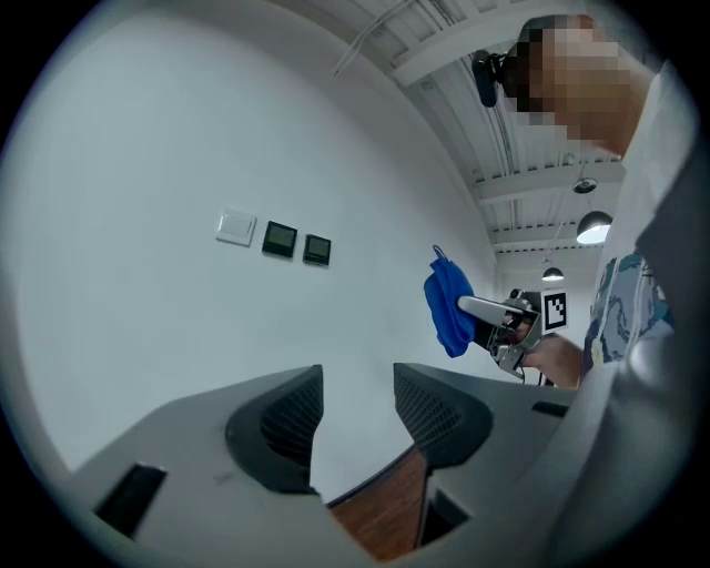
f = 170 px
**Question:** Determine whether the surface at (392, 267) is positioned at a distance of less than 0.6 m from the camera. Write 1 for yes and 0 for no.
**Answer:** 0

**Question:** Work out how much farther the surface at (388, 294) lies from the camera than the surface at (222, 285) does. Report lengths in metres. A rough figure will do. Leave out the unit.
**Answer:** 0.39

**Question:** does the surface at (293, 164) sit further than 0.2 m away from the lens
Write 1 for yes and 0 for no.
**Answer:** 1

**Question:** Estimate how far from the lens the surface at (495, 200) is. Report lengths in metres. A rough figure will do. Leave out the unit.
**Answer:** 1.99

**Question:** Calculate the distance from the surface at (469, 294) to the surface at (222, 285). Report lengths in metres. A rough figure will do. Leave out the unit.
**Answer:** 0.52

